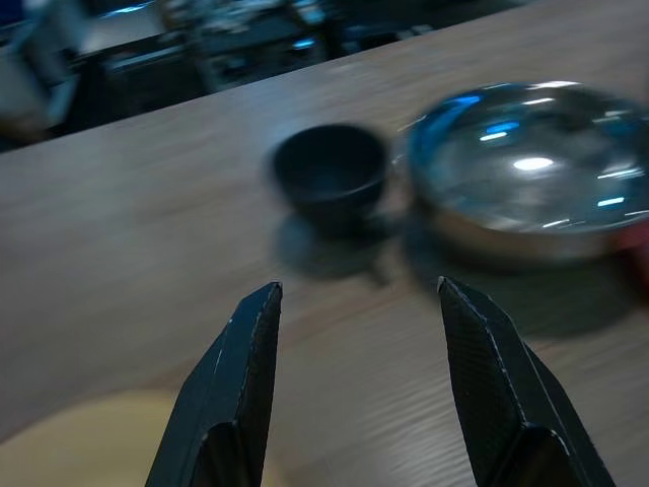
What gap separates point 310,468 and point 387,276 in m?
0.131

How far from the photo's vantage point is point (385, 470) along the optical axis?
200 millimetres

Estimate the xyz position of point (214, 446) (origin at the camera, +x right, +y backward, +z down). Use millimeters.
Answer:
(-18, -63, 31)

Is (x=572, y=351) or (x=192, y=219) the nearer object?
(x=572, y=351)

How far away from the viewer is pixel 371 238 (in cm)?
31.8

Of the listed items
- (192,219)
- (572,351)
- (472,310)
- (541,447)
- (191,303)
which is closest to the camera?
(541,447)

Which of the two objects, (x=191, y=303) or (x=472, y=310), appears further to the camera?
(x=191, y=303)

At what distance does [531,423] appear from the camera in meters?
0.063

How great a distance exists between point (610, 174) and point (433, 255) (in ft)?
0.409

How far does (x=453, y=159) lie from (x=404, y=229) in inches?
2.46

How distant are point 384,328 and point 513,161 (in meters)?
0.152

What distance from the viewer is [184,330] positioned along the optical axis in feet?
0.936

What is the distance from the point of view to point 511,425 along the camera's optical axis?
6.6cm

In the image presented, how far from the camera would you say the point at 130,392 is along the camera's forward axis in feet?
0.838

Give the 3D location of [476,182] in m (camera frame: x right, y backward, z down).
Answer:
(0.099, -0.289, -0.041)

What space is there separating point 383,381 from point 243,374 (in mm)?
177

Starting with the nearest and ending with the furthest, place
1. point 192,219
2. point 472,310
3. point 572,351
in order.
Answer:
1. point 472,310
2. point 572,351
3. point 192,219

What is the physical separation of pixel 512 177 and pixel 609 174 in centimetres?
5.9

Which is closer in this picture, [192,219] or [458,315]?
[458,315]

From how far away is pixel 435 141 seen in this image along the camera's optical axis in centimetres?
31.3

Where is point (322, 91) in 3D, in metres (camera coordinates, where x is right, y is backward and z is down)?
(-0.013, -0.526, -0.188)

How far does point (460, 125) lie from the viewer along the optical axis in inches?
12.73

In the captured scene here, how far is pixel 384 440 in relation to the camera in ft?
0.689
